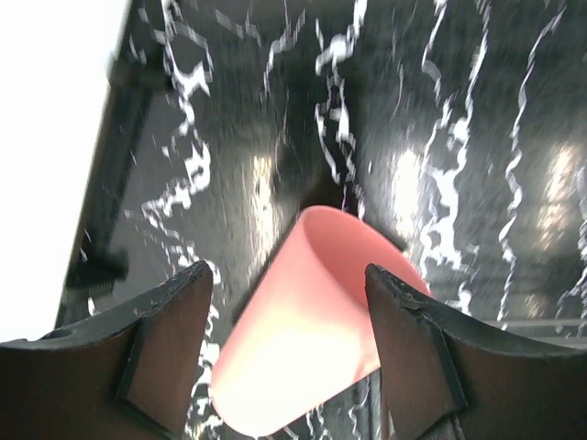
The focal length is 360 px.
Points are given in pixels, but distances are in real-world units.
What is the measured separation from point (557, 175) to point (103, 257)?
0.29 metres

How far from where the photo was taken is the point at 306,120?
20.6 centimetres

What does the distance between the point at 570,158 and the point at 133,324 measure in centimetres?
23.1

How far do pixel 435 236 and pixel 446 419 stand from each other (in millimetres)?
160

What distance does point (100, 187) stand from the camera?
0.23 m

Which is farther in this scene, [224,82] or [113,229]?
[113,229]

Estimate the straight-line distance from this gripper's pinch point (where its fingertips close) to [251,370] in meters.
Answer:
0.05

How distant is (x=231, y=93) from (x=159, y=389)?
0.17 m

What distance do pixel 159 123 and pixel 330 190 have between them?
11.2cm

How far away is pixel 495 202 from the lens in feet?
0.69

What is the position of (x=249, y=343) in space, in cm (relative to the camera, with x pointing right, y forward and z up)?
(-2.1, 16.5, -5.6)

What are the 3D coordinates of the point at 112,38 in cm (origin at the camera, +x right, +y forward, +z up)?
(-9.1, 17.7, 9.2)

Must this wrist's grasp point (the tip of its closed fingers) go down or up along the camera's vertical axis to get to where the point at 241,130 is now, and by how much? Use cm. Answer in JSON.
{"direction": "up", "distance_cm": 7.4}

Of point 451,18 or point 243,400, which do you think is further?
point 451,18

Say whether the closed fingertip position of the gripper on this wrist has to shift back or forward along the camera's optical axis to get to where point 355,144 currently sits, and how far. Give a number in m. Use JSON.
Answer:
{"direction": "forward", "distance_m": 0.058}

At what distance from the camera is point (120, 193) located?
235 millimetres

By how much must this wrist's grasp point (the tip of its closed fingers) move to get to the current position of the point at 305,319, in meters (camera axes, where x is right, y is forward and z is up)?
(0.006, -0.003, -0.020)

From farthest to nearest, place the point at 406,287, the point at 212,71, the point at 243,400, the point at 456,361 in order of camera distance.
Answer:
the point at 212,71
the point at 243,400
the point at 406,287
the point at 456,361

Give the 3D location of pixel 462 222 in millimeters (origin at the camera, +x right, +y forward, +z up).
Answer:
(102, 216, 1)

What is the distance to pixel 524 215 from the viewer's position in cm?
21.0

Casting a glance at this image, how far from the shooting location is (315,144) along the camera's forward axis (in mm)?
210

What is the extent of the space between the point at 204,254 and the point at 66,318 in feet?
0.43

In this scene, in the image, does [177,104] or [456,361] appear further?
[177,104]

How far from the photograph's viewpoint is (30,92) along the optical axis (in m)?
0.17

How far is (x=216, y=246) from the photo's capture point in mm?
240

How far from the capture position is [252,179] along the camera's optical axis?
0.22m

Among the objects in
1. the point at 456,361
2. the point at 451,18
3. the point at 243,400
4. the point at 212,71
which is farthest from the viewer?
the point at 212,71
